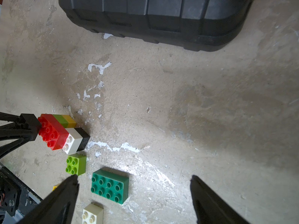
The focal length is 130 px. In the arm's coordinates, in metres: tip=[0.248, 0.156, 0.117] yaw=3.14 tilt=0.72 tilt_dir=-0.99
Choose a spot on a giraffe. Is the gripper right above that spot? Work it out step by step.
Giraffe: pixel (61, 132)
Going straight down, the gripper lands at: (163, 155)
Gap right in the image ~ -0.164 m
Gap up in the image ~ 0.031 m
Image right, in the arm's axes = (cos(yaw), sin(yaw)) = (cos(3.14), sin(3.14)) = (-1.000, 0.002)
Image up, in the arm's axes = (-sin(yaw), cos(yaw)) = (-0.002, -1.000)
Move = gap right * image right + gap up * image up = -0.164 * (-1.000, 0.002) + 0.031 * (-0.002, -1.000) = (0.164, -0.031) m
New position = tip + move = (0.248, 0.156) + (0.164, -0.031) = (0.412, 0.125) m
Length of the move = sqrt(0.164**2 + (-0.031)**2) = 0.167 m
Lined up (within 0.02 m)? 0.167 >= 0.02, so no
